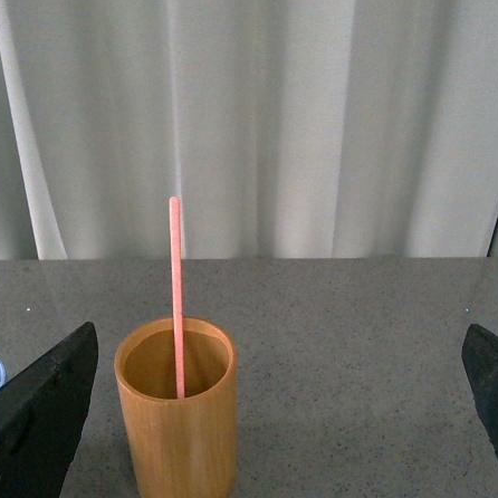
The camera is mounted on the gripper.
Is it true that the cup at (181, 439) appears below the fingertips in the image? Yes.
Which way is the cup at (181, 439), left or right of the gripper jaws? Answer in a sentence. To center on the cup at (181, 439), the arm must translate left.
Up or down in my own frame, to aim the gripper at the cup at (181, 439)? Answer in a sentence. In the gripper's frame, the vertical direction toward the cup at (181, 439) is down.
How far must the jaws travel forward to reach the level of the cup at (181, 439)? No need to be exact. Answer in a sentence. In the gripper's forward direction, the gap from the tips to the cup at (181, 439) measures 10 cm.
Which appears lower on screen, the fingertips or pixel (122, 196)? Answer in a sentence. In the image, the fingertips appear lower than pixel (122, 196).
